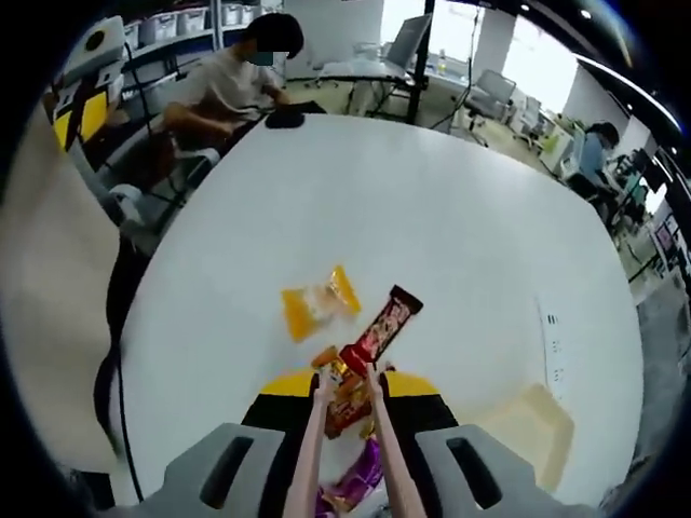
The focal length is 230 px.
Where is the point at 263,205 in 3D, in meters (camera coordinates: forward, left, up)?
(0.302, 0.123, 0.087)

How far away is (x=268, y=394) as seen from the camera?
0.076m

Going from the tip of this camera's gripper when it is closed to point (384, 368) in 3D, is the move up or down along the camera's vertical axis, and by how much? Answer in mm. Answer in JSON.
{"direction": "down", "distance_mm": 40}

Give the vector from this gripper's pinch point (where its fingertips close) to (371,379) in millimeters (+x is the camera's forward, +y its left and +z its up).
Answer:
(-25, 0, 0)

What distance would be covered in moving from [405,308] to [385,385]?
0.137m

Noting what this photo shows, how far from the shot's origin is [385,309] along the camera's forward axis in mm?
222

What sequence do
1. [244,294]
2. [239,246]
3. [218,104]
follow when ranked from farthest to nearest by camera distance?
[218,104] > [239,246] > [244,294]

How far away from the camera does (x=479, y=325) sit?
22.8cm

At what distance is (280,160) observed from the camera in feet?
1.206

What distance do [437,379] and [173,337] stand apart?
29.1 cm

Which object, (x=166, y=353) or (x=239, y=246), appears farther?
(x=239, y=246)

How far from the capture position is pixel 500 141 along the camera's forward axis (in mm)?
2370

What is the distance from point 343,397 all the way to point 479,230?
0.296 meters

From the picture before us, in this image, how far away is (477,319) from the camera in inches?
9.11

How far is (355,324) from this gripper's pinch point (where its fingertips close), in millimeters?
96

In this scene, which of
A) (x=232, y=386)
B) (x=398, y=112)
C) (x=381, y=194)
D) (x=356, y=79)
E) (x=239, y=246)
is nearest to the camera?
(x=232, y=386)

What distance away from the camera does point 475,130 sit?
241.5cm

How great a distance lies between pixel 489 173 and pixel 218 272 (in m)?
0.540

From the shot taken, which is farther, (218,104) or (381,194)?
(218,104)

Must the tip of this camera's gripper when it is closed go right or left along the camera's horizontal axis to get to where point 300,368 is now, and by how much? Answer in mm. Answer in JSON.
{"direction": "left", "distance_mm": 57}

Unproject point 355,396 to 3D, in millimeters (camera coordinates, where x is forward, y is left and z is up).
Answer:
(175, -5, -113)

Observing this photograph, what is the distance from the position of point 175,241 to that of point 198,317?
0.138m

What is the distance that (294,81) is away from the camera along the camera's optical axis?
3165 millimetres

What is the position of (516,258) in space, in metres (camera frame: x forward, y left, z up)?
(0.285, -0.257, 0.013)

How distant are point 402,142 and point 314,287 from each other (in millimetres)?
385

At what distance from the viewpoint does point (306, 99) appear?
2507 millimetres

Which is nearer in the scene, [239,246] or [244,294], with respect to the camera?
[244,294]
